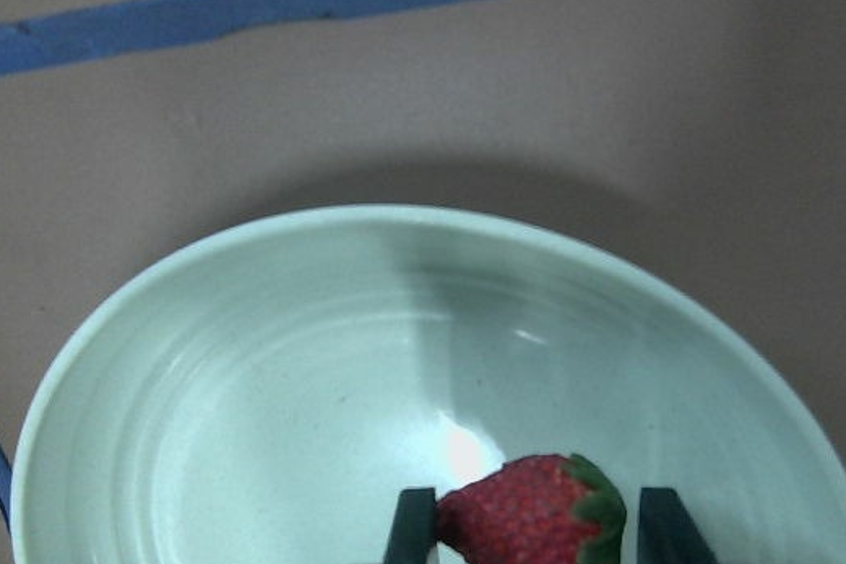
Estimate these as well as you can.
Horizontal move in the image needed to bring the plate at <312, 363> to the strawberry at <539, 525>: right.
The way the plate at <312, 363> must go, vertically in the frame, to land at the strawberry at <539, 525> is down.
